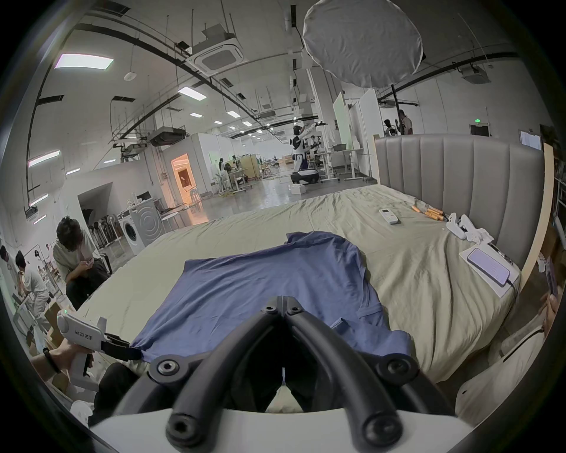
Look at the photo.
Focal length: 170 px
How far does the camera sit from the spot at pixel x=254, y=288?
Close to 456 millimeters.
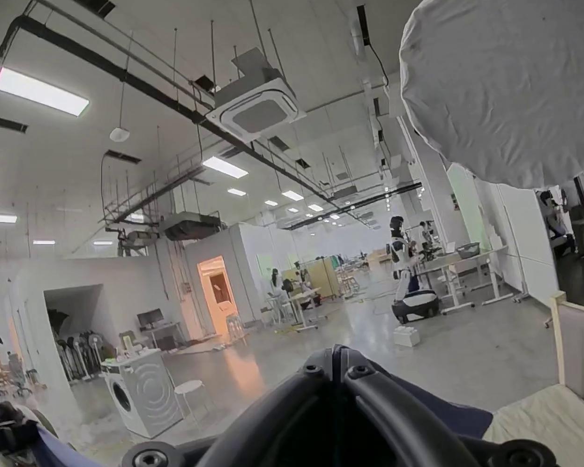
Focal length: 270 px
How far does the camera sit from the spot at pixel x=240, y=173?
Close to 5261 millimeters.
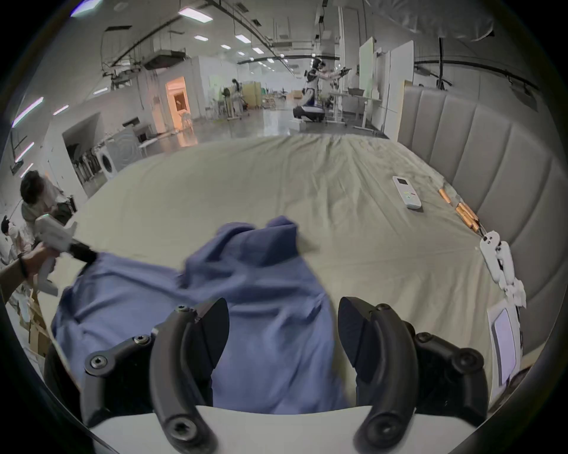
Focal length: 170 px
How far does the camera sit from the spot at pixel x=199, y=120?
Close to 5314 millimeters.
